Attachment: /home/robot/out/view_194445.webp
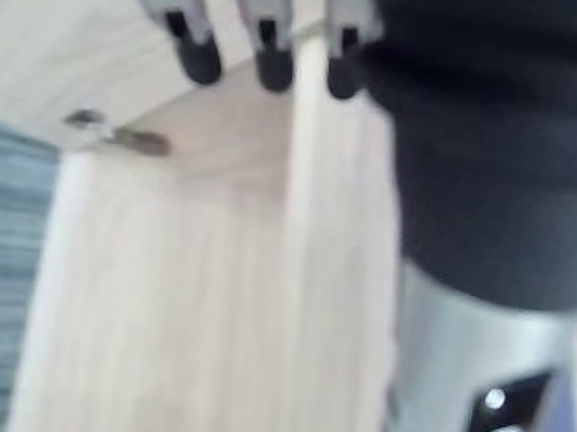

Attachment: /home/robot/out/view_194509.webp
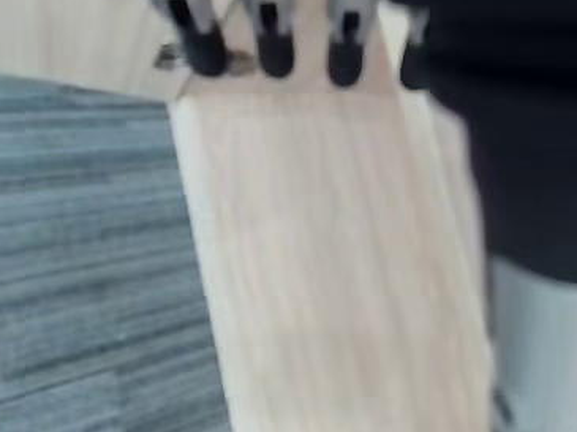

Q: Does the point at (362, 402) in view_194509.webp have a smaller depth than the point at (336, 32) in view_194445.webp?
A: no
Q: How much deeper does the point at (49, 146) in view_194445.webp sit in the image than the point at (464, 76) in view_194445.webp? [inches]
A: 23.1 inches
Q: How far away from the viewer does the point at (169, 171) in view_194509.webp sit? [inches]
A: 25.5 inches
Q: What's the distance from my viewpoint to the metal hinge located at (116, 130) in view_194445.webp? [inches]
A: 19.9 inches
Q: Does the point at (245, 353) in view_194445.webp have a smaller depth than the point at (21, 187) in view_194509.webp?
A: no
